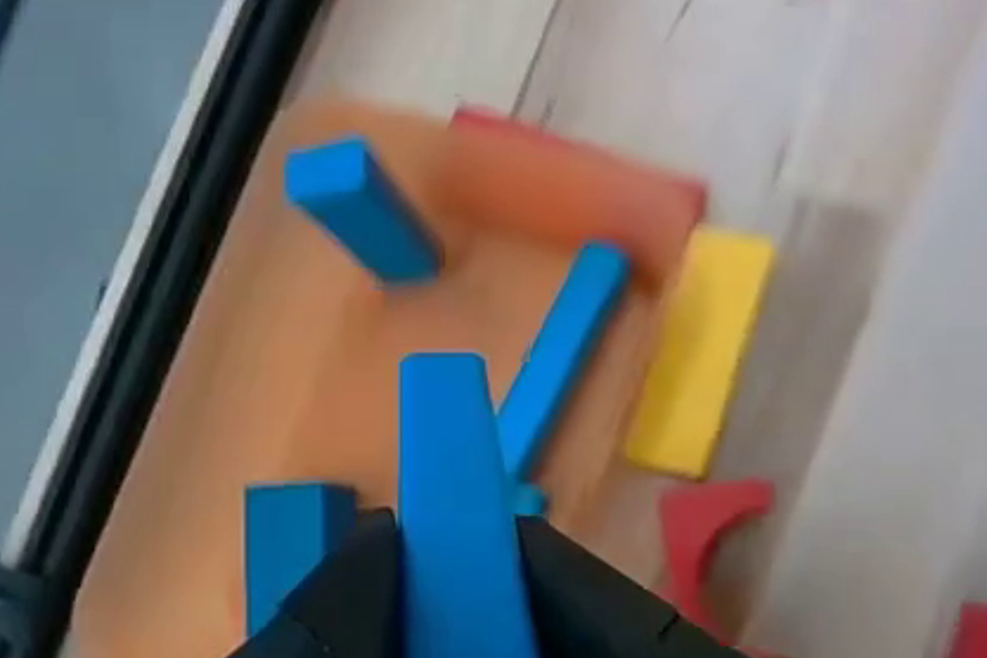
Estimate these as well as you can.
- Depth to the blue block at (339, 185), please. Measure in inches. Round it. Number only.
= 8
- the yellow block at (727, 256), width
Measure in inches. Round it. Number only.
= 1
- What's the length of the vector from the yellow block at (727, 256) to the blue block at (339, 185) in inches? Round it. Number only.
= 5
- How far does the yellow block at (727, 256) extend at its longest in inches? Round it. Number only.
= 3
